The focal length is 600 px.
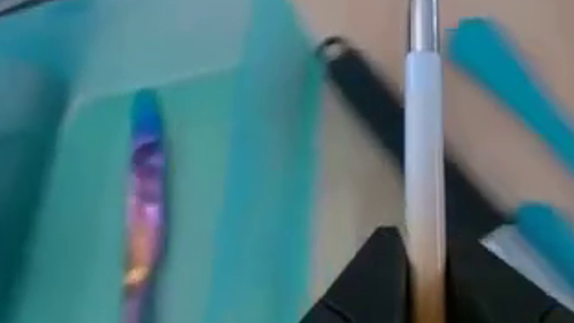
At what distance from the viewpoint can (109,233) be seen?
0.310 m

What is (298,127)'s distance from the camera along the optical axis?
27.6cm

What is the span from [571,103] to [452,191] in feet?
0.193

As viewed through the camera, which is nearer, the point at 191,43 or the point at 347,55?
the point at 347,55

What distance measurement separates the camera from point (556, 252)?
190mm

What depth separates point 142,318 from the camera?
0.898ft

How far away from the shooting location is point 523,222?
7.86 inches

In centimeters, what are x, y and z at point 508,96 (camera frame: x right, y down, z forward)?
(9.0, -2.6, 23.0)

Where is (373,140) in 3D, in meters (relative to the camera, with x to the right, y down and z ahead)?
(0.037, -0.009, 0.251)

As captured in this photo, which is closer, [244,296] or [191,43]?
[244,296]

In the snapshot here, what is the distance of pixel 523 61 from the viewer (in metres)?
0.233

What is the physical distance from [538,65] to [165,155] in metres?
0.186

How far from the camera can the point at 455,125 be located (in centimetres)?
23.7

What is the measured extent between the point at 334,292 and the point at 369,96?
0.182m

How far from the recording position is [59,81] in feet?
1.189

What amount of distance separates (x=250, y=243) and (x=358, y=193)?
0.175 feet

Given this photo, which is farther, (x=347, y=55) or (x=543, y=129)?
(x=347, y=55)
